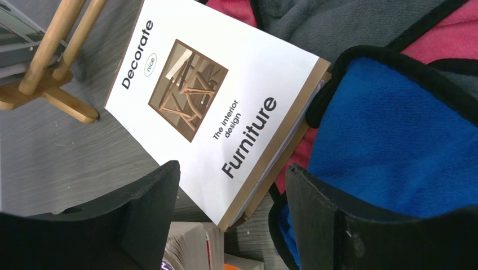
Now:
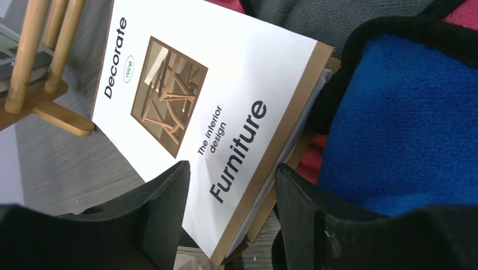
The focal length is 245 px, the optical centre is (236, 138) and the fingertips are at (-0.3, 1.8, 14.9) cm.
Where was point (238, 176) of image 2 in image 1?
[248, 156]
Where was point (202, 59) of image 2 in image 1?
[222, 62]
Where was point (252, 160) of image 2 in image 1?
[261, 143]
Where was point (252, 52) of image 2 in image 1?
[267, 60]
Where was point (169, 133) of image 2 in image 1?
[187, 121]
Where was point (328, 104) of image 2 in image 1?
[321, 104]
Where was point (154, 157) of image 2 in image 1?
[169, 141]
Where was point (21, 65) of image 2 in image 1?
[44, 50]
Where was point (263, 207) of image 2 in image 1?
[263, 185]
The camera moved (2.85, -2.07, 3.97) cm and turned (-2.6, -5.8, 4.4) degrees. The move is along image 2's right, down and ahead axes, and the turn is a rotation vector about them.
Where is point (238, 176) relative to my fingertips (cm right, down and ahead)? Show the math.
Same point in image 1: (248, 156)
Lens distortion: small
With the camera's turn undone = (248, 156) rotated by (2.6, 5.8, -4.4) degrees = (274, 143)
Parallax in x = 274 - 238 = 36 px
Pixels from centre = 274 - 236 = 38 px
Depth = (focal length × move right - pixels from centre × move ahead) / parallax = (245 × 2.85 - 38 × 3.97) / 36 = (698.25 - 150.86) / 36 = 547.39 / 36 = 15.2 cm
Right of the camera = (x - centre x) × depth / focal length = (238 - 236) × 15.2 / 245 = 0.1 cm
Down from the camera = (y - centre y) × depth / focal length = (176 - 138) × 15.2 / 245 = 2.4 cm
Offset = (right, down, depth) - fingertips = (0.1, 2.4, 15.2) - (-0.3, 1.8, 14.9) = (0.4, 0.6, 0.3) cm
Would the fingertips close on that exact spot? yes
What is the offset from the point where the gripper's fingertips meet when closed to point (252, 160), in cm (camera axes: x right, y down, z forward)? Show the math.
Same point in image 1: (261, 143)
Lens distortion: small
With the camera's turn undone = (261, 143) rotated by (2.6, 5.8, -4.4) degrees = (286, 129)
Parallax in x = 286 - 252 = 34 px
Pixels from centre = 286 - 236 = 50 px
Depth = (focal length × move right - pixels from centre × move ahead) / parallax = (245 × 2.85 - 50 × 3.97) / 34 = (698.25 - 198.5) / 34 = 499.75 / 34 = 14.7 cm
Right of the camera = (x - centre x) × depth / focal length = (252 - 236) × 14.7 / 245 = 1.0 cm
Down from the camera = (y - centre y) × depth / focal length = (160 - 138) × 14.7 / 245 = 1.3 cm
Offset = (right, down, depth) - fingertips = (1.0, 1.3, 14.7) - (-0.3, 1.8, 14.9) = (1.3, -0.5, -0.2) cm
Would the fingertips close on that exact spot? yes
